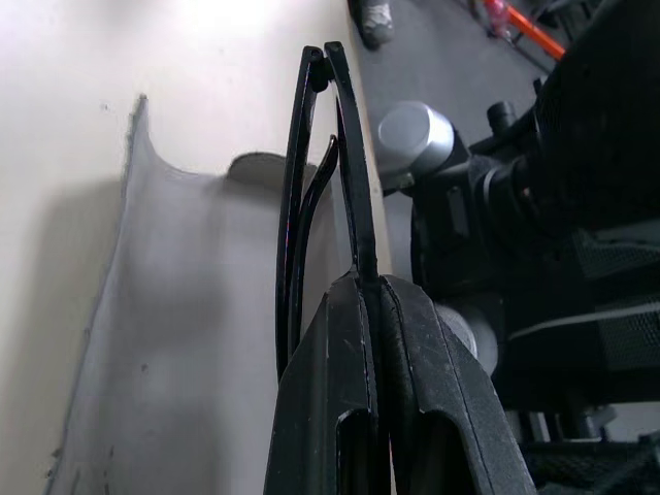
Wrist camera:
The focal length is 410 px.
the surface at [18, 444]–the case at [156, 310] distance	60 millimetres.
the surface at [250, 39]–the surface at [178, 17] distance	40 millimetres.
the surface at [524, 198]–the surface at [470, 243] distance	65 millimetres.
the surface at [290, 50]–the surface at [155, 231] distance	148 millimetres.
the surface at [524, 198]/the surface at [18, 444] farther from lens	The surface at [524, 198].
estimated depth of the case at [156, 310]	164 millimetres.
